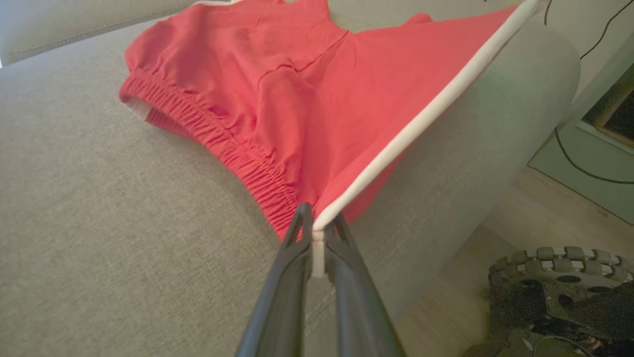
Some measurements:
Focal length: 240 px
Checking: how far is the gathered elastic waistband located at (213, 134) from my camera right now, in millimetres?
Looks like 154 mm.
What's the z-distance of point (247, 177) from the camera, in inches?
It's roughly 5.6 in from the lens.
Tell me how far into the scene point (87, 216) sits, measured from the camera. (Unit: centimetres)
14.2 cm, roughly.
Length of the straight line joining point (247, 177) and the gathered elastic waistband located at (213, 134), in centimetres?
roughly 4.0 cm
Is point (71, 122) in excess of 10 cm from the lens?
Yes.
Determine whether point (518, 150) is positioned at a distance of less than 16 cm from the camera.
No.
